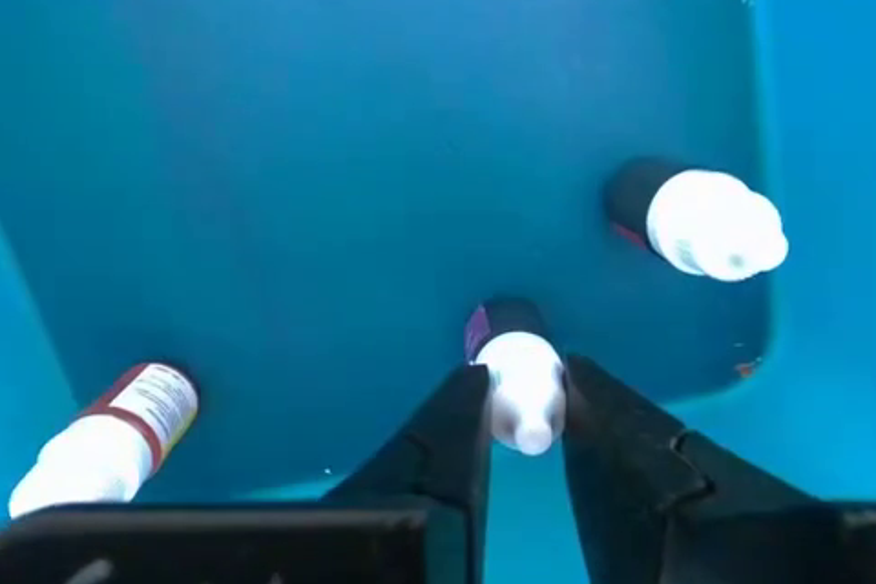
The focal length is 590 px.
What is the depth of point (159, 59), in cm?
11.7
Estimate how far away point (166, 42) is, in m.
0.116
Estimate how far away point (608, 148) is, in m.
0.127
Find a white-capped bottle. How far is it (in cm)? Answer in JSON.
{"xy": [108, 449], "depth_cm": 10.6}
